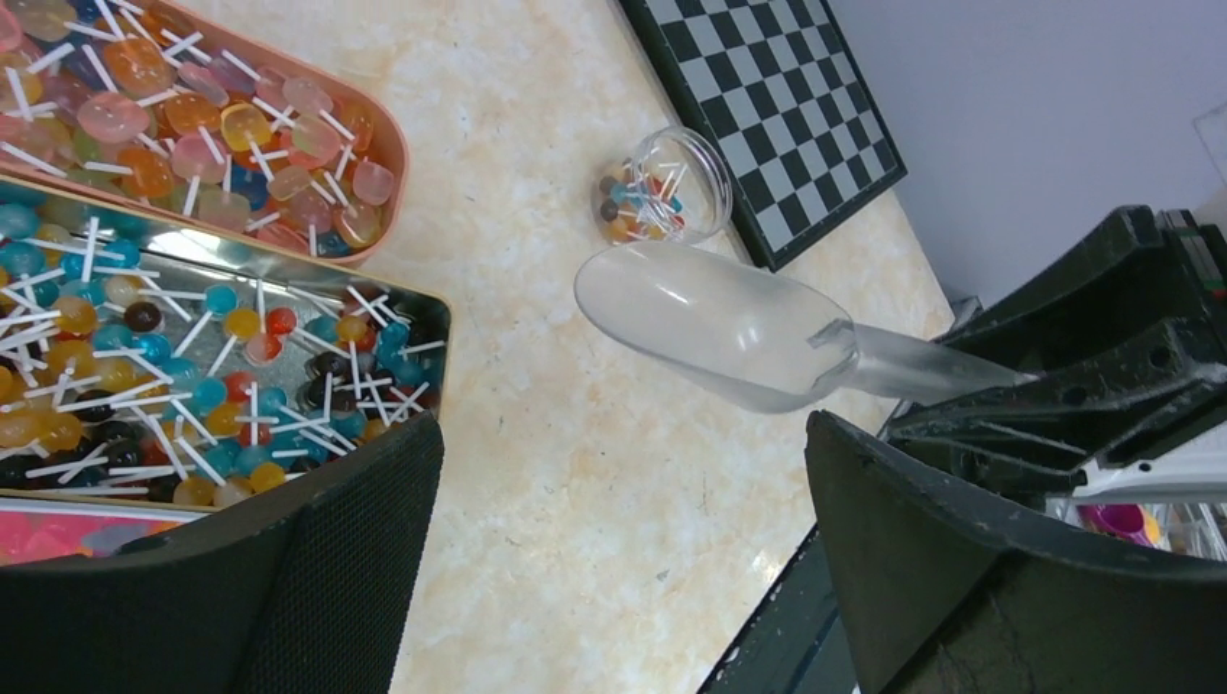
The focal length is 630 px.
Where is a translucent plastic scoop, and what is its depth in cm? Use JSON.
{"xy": [734, 324], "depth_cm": 24.7}
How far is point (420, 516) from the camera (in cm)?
13.2
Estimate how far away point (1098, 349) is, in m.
0.254
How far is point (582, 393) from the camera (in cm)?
42.2
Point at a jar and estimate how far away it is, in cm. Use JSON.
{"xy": [661, 194], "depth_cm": 47.3}
